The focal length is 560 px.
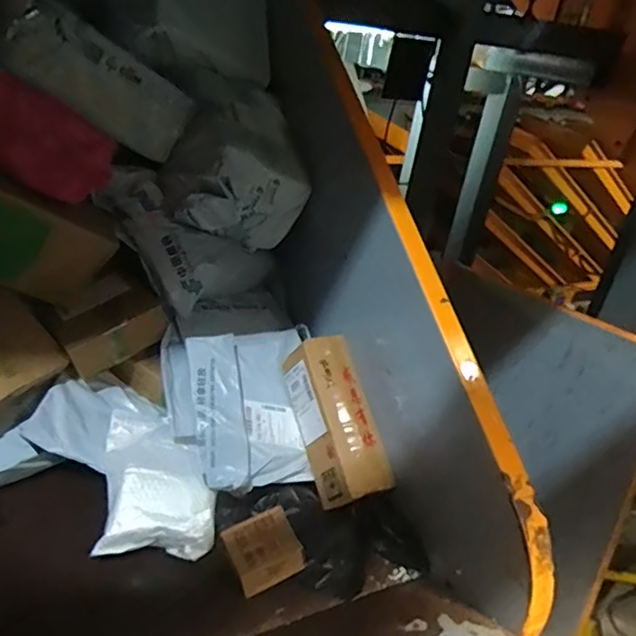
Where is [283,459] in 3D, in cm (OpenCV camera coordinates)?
(-5.5, 22.6, 89.7)

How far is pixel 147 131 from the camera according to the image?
0.946m

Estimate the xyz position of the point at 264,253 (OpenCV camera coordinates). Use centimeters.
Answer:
(-10.4, -12.4, 107.8)

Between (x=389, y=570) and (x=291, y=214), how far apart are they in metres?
0.615

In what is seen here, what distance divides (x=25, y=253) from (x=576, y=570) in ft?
4.891

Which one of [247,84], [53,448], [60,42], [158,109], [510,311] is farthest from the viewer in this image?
[510,311]

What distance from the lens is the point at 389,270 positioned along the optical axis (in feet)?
2.983

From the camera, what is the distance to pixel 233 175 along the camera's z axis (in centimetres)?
91.3

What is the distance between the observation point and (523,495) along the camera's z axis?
0.672 metres

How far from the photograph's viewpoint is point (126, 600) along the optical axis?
773mm

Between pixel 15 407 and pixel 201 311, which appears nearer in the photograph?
pixel 15 407

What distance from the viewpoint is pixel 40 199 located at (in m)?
0.827

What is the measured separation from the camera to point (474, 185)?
9.189 feet

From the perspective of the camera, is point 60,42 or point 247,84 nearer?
point 60,42

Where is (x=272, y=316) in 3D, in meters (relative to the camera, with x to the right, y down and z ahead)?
(-0.091, -0.004, 1.113)

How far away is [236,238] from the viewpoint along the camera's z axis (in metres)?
1.029

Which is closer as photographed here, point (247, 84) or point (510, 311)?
point (247, 84)

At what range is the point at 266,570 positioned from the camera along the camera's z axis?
2.544ft

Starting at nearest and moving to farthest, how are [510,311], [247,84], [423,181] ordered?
[247,84], [510,311], [423,181]

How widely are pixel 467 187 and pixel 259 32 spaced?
1.983 m

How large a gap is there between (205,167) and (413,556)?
708 mm

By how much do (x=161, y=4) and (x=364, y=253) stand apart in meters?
0.486

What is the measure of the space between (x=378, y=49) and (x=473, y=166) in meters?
0.749
